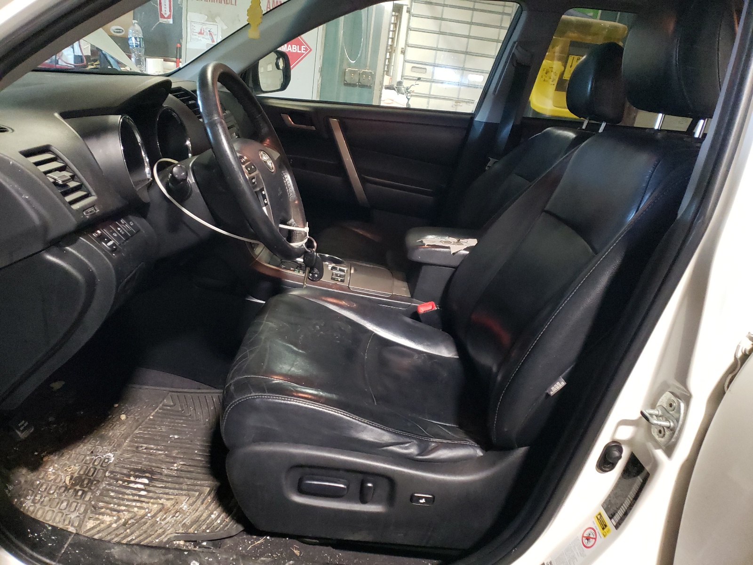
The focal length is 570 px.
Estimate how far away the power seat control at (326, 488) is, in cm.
93.6
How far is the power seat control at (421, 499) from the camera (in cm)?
94.8
